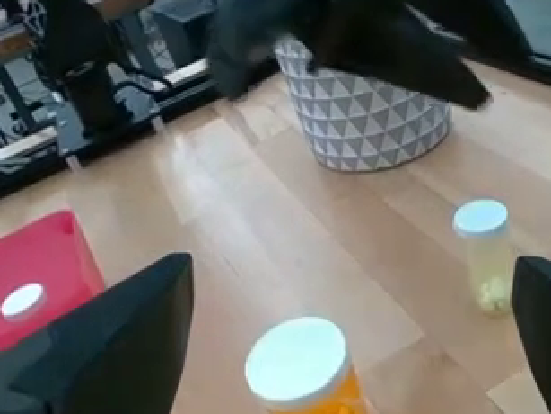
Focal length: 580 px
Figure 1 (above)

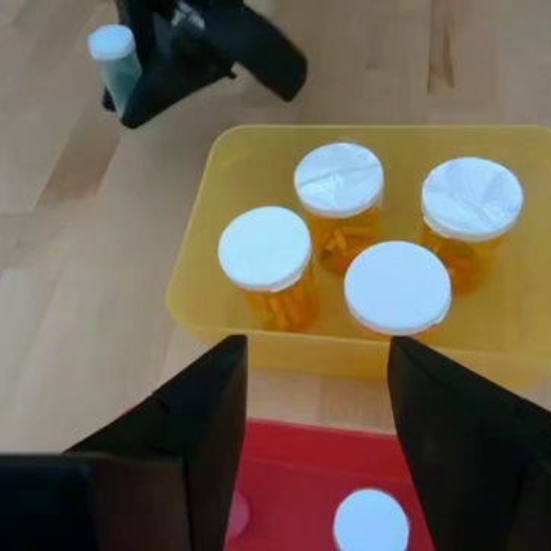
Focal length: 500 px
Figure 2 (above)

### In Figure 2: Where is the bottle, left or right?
left

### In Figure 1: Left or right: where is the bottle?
right

